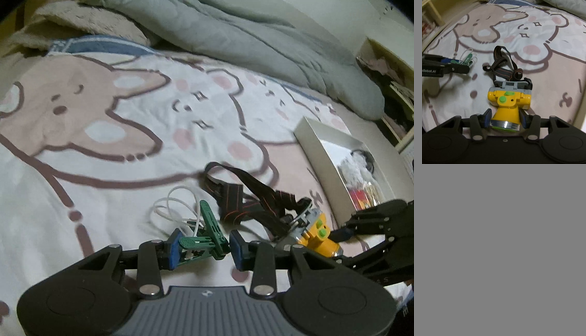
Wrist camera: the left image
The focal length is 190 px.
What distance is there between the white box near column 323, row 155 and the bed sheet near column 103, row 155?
37.0 centimeters
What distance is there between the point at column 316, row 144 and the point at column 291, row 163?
7.6 centimeters
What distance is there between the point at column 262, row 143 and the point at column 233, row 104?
11.5 centimeters
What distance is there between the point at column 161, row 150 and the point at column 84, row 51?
39.8 centimeters
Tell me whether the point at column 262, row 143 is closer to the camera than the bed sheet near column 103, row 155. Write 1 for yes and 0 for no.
0
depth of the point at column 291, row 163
33.0 centimeters
